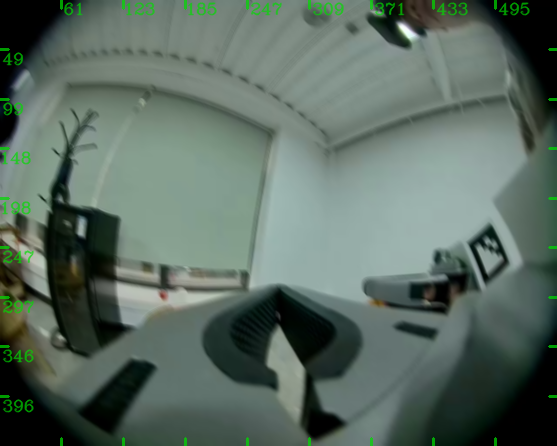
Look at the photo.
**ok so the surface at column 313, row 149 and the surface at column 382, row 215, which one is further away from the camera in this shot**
The surface at column 313, row 149.

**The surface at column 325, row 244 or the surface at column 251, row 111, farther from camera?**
The surface at column 325, row 244.

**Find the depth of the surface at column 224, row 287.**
Around 1.38 m.

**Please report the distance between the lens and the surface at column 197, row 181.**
Around 1.19 m.

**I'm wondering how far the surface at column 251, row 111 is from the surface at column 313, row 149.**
Around 1.08 m.

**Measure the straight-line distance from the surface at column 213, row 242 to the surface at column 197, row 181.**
Around 0.65 m.

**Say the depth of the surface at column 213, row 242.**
Around 1.27 m.

